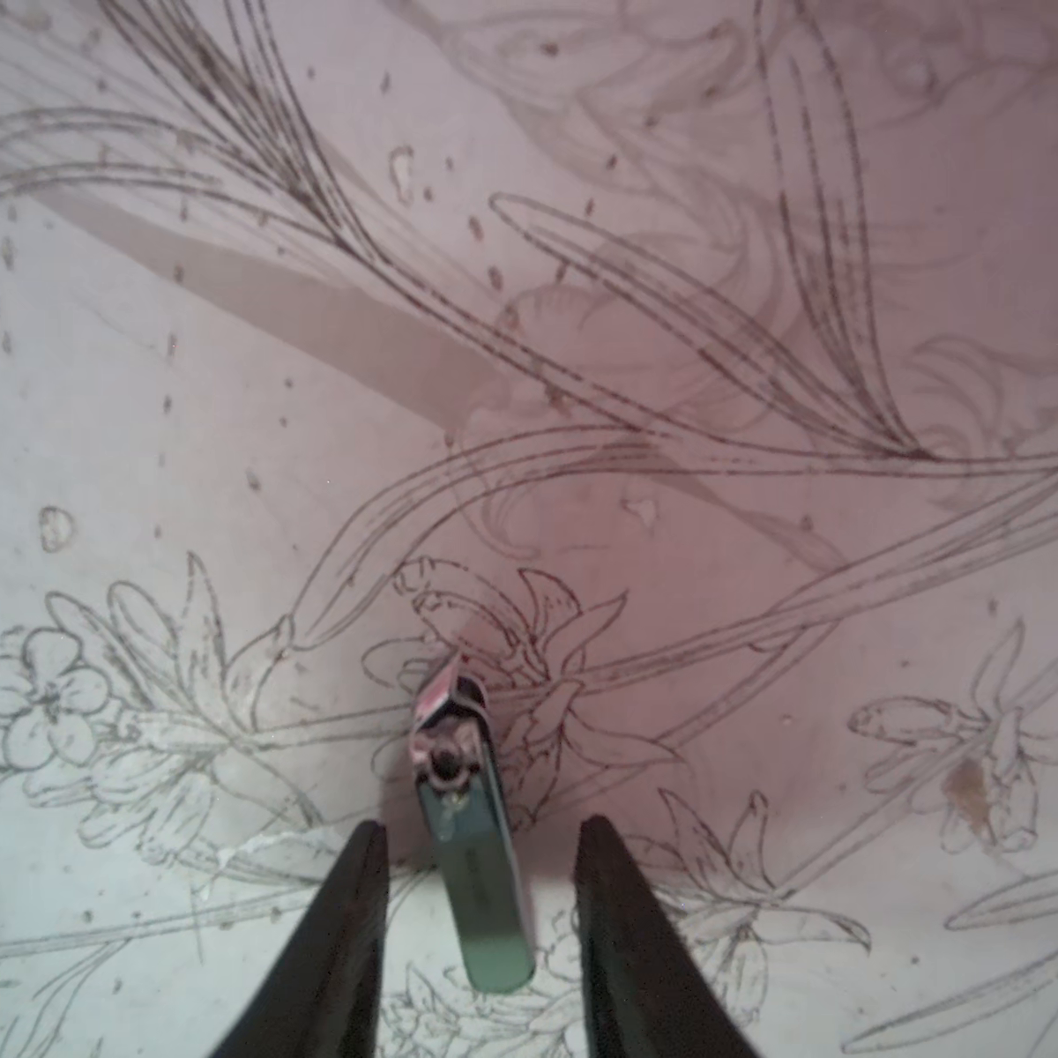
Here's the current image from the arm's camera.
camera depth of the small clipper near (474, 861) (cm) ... 9.0
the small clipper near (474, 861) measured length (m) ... 0.053
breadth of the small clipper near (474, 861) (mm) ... 12
